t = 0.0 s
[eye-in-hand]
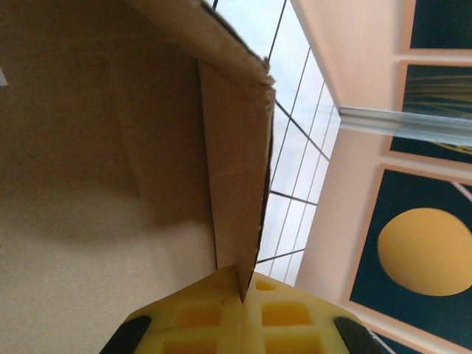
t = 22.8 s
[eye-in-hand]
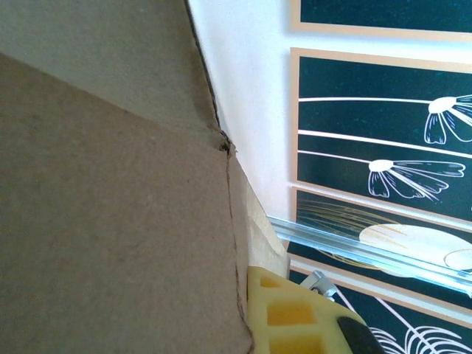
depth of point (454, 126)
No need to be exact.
35 cm
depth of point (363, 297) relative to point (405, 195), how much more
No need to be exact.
23 cm
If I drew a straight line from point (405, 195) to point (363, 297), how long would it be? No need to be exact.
36 cm
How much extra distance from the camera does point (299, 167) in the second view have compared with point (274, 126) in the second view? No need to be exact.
8 cm
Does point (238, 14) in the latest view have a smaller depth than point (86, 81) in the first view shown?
No
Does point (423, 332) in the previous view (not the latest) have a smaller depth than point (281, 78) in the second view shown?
No
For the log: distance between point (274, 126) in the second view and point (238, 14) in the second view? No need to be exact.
19 cm
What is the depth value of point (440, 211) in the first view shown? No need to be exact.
60 cm
